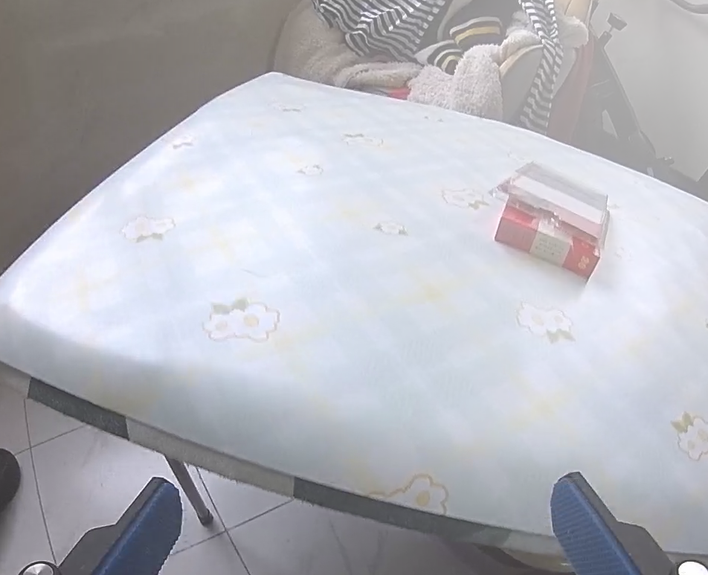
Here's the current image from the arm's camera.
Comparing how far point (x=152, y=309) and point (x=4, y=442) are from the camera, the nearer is point (x=152, y=309).
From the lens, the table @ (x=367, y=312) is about 283 millimeters away.
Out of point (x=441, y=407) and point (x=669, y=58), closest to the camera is point (x=441, y=407).
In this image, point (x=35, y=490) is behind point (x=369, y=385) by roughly 354 millimeters.
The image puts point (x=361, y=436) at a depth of 218 millimeters.
